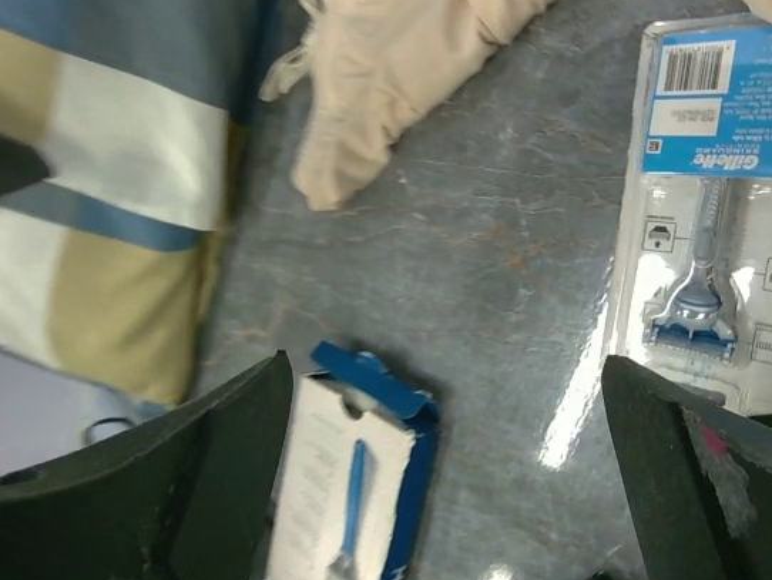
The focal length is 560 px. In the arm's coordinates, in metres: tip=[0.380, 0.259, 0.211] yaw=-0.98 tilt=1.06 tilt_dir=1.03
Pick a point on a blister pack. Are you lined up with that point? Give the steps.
Blister pack: at (751, 109)
Going straight down, the gripper lands at: (658, 341)
Gap right in the image ≈ 0.052 m
Gap up in the image ≈ 0.108 m
Image right, in the arm's axes = (cos(yaw), sin(yaw)) = (cos(-0.98), sin(-0.98)) = (0.557, -0.830)
Image up, in the arm's axes = (-sin(yaw), cos(yaw)) = (0.830, 0.557)
Move = gap right · image right + gap up · image up = 0.052 · (0.557, -0.830) + 0.108 · (0.830, 0.557) = (0.119, 0.017) m
Target = tip + move = (0.380, 0.259) + (0.119, 0.017) = (0.499, 0.276) m
Distance to move = √(0.119² + 0.017²) = 0.120 m
Lined up (within 0.02 m)? 0.120 ≥ 0.02, so no
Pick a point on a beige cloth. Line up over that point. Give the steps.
Beige cloth: at (409, 20)
Going straight down, the gripper lands at: (658, 341)
Gap right in the image ≈ -0.134 m
Gap up in the image ≈ 0.201 m
Image right, in the arm's axes = (cos(yaw), sin(yaw)) = (cos(-0.98), sin(-0.98)) = (0.557, -0.830)
Image up, in the arm's axes = (-sin(yaw), cos(yaw)) = (0.830, 0.557)
Move = gap right · image right + gap up · image up = -0.134 · (0.557, -0.830) + 0.201 · (0.830, 0.557) = (0.092, 0.223) m
Target = tip + move = (0.380, 0.259) + (0.092, 0.223) = (0.472, 0.482) m
Distance to move = √(0.092² + 0.223²) = 0.241 m
Lined up already (within 0.02 m)? 0.241 ≥ 0.02, so no
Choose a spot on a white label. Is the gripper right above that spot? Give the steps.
White label: at (675, 116)
Going straight down, the gripper lands at: (658, 341)
Gap right in the image ≈ 0.019 m
Gap up in the image ≈ 0.113 m
Image right, in the arm's axes = (cos(yaw), sin(yaw)) = (cos(-0.98), sin(-0.98)) = (0.557, -0.830)
Image up, in the arm's axes = (-sin(yaw), cos(yaw)) = (0.830, 0.557)
Move = gap right · image right + gap up · image up = 0.019 · (0.557, -0.830) + 0.113 · (0.830, 0.557) = (0.104, 0.047) m
Target = tip + move = (0.380, 0.259) + (0.104, 0.047) = (0.484, 0.306) m
Distance to move = √(0.104² + 0.047²) = 0.114 m
Lined up (within 0.02 m)? 0.114 ≥ 0.02, so no
